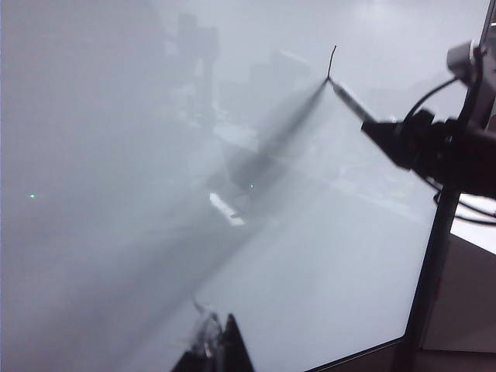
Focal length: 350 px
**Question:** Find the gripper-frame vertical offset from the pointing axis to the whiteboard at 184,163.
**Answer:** 87 mm down

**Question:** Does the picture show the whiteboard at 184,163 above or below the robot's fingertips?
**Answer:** above

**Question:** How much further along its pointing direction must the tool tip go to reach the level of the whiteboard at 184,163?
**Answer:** 289 mm

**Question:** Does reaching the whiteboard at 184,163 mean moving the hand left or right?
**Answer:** left

